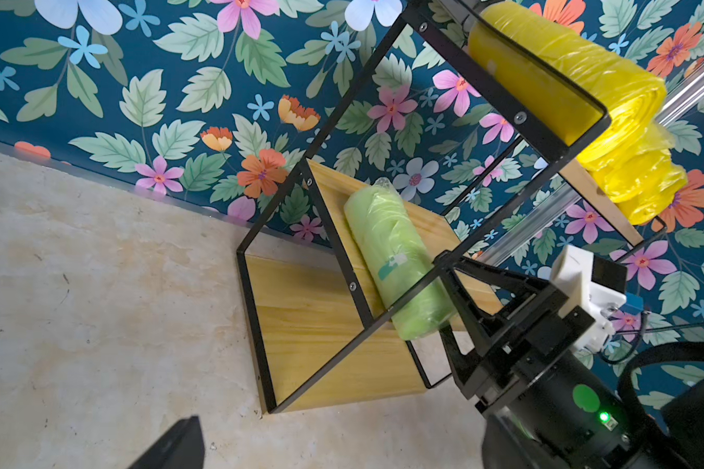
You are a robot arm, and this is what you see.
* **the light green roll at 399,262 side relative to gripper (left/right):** Right
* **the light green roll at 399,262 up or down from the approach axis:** Down
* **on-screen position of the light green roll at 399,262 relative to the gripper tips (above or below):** Above
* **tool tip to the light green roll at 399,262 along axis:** 19.1 cm
